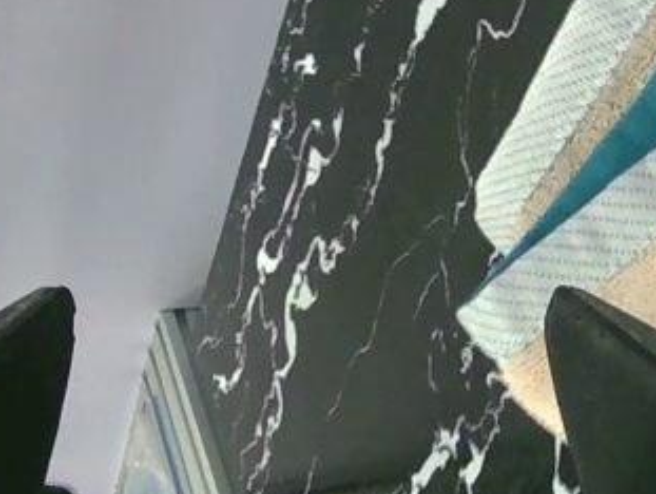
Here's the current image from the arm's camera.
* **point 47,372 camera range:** 13.3 centimeters
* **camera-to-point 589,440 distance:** 12.9 centimeters
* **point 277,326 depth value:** 43.0 centimeters
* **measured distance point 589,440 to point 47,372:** 8.6 centimeters
